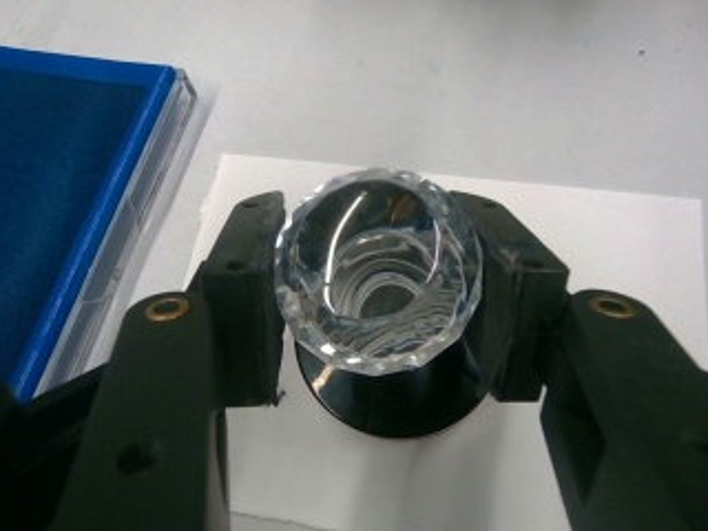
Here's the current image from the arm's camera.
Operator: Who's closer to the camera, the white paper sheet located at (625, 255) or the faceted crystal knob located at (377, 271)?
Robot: Between the white paper sheet located at (625, 255) and the faceted crystal knob located at (377, 271), the one closer to the camera is the faceted crystal knob.
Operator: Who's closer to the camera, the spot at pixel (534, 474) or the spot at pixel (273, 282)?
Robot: Between the spot at pixel (534, 474) and the spot at pixel (273, 282), the one closer to the camera is the spot at pixel (273, 282).
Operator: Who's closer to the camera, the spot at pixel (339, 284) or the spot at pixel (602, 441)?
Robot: Between the spot at pixel (339, 284) and the spot at pixel (602, 441), the one closer to the camera is the spot at pixel (602, 441).
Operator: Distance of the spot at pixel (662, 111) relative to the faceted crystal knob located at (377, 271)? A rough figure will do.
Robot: From the faceted crystal knob located at (377, 271) to the spot at pixel (662, 111) it is 0.12 meters.
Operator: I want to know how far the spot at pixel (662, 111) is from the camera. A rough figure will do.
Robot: The spot at pixel (662, 111) is at a depth of 0.15 meters.
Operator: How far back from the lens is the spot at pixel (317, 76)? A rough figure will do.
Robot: Judging by eye, the spot at pixel (317, 76) is 0.17 meters from the camera.
